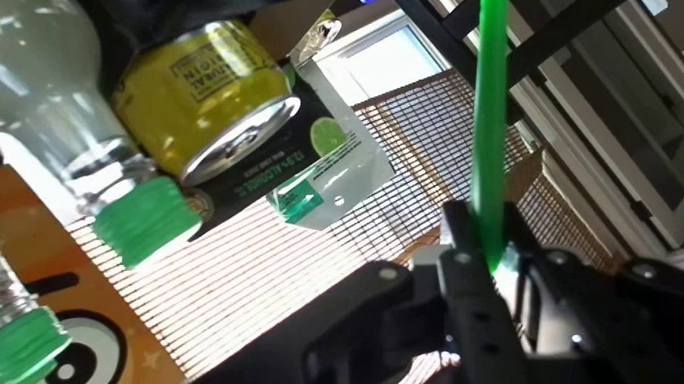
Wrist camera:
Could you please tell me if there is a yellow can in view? Yes, there is a yellow can in view.
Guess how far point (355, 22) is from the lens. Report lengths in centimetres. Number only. 191.9
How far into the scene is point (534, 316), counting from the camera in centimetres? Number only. 12.7
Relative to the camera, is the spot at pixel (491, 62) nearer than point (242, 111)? yes
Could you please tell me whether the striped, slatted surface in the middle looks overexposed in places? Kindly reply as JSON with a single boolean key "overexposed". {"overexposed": true}
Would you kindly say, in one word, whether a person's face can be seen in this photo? No
